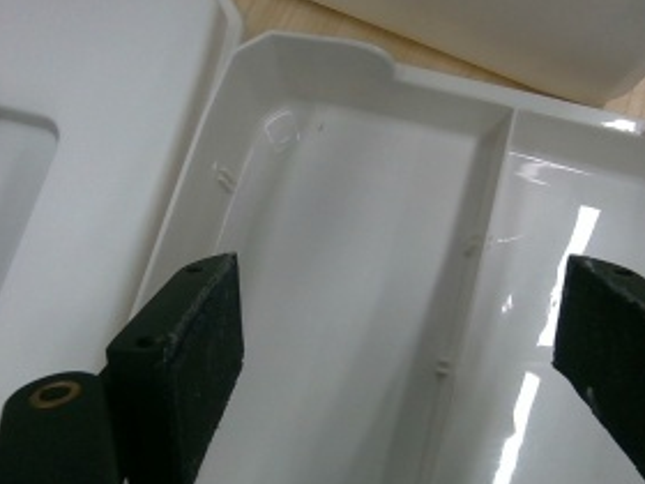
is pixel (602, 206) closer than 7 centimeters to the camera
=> no
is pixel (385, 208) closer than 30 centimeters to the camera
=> yes
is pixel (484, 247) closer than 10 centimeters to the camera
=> no
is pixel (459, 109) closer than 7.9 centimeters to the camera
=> no
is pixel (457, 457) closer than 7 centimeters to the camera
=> no
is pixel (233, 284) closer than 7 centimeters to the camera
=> no
